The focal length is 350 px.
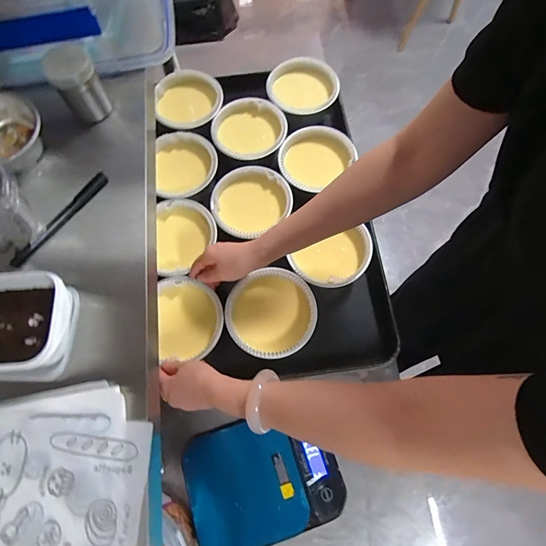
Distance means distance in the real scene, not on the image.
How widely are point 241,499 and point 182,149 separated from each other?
1.885 feet

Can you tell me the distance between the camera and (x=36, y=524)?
296 mm

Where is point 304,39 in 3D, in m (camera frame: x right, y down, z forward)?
(0.183, -1.341, 2.011)

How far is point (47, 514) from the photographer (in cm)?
29.8

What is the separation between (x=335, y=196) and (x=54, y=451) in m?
0.390

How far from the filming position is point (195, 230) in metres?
0.605

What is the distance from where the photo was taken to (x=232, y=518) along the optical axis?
45.8cm

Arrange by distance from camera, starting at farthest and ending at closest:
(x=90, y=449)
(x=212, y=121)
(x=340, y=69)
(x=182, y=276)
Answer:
(x=340, y=69), (x=212, y=121), (x=182, y=276), (x=90, y=449)

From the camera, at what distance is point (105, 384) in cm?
33.1

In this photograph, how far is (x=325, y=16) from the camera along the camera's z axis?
79.73 inches

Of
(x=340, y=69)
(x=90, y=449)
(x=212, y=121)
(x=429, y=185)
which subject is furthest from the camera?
(x=340, y=69)

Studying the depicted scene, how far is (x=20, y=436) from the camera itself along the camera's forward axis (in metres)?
0.314

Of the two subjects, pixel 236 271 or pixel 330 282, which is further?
pixel 330 282

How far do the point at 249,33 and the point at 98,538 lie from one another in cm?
217.2

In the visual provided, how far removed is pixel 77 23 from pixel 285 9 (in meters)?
1.975

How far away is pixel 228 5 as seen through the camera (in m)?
1.130

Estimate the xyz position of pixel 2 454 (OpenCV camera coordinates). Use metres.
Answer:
(-0.239, 0.161, 0.309)

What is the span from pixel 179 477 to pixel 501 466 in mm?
453

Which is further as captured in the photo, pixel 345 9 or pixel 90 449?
pixel 345 9

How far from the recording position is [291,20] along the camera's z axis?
6.443 ft

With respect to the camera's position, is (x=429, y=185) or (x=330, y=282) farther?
(x=330, y=282)

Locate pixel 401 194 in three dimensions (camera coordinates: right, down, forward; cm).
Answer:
(15.2, -9.2, 41.3)

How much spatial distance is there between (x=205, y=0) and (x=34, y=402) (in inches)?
46.60
